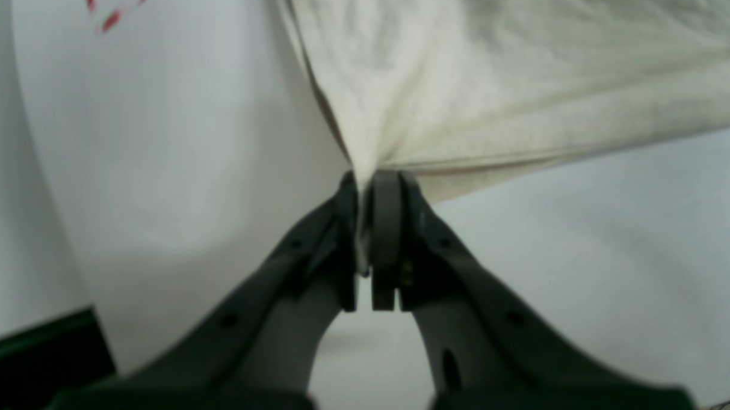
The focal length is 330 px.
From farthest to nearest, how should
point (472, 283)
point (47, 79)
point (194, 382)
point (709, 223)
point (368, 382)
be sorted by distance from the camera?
point (47, 79) > point (368, 382) > point (709, 223) > point (472, 283) > point (194, 382)

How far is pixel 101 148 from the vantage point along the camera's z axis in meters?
0.302

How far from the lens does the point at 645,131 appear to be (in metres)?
0.142

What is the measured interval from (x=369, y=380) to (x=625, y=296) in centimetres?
15.7

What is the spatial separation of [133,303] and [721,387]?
42.1cm

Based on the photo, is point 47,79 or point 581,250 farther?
point 47,79

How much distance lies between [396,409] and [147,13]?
0.343 meters

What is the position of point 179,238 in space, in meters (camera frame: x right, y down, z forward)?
(-0.153, 0.028, 0.274)

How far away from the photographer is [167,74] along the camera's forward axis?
0.842ft

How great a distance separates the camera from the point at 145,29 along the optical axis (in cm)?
26.1

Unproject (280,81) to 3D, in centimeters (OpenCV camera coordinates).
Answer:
(-5.4, -8.0, 21.6)

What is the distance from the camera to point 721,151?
0.132 m

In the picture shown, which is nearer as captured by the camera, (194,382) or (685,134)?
(194,382)

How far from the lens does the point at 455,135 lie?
0.525ft

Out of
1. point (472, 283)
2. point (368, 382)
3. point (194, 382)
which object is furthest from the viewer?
point (368, 382)

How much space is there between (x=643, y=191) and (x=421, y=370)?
0.155m

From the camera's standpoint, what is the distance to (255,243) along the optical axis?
24.2 cm

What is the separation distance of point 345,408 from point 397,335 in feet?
0.240

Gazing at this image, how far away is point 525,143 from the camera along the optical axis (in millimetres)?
152

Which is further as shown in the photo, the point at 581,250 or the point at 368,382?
the point at 368,382

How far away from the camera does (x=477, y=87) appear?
15.7 cm

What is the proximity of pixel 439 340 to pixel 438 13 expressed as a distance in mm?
149

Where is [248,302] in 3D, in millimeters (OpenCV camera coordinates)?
(-23, 20, 66)
